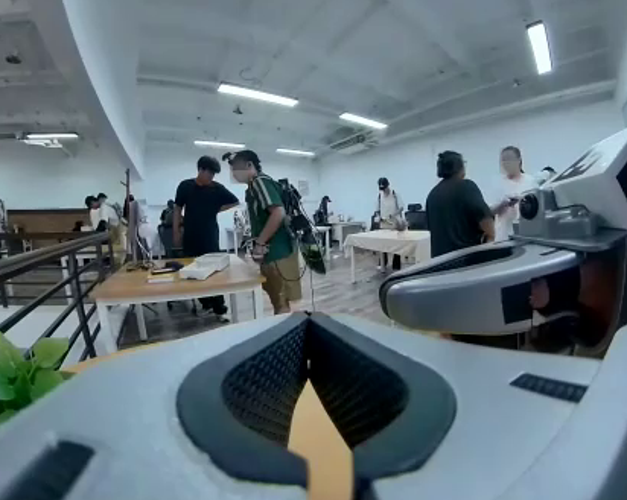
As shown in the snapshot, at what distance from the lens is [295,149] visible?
5.820 m

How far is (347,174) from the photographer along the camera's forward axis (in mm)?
6547

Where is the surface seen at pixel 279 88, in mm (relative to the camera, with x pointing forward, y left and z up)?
(3720, 670, 3112)

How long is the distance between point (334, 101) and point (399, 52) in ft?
6.204

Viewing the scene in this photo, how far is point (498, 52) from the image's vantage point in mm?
2434

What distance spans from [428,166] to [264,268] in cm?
486.5

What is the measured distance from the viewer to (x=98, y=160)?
4.010 metres

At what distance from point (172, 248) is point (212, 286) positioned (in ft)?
5.731

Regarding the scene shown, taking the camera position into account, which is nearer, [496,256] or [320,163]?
[496,256]

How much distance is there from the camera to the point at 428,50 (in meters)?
2.699

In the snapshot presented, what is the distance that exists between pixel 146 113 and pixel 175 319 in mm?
4366

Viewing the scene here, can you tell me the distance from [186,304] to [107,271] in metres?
1.062

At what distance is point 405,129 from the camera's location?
474.6 cm

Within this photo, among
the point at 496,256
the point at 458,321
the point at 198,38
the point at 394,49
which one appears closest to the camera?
the point at 458,321

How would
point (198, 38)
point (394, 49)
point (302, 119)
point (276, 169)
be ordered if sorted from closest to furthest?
point (198, 38) < point (394, 49) < point (302, 119) < point (276, 169)

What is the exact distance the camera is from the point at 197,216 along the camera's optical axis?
7.141 ft

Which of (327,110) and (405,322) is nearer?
(405,322)

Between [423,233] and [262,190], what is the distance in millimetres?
2447

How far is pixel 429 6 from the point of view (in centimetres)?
173.8

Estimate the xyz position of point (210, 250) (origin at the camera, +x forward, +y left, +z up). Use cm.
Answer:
(232.9, 108.4, -2.6)

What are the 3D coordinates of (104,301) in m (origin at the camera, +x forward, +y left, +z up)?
(0.985, 1.099, -0.330)

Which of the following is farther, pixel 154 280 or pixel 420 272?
pixel 154 280

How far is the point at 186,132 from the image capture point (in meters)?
4.877
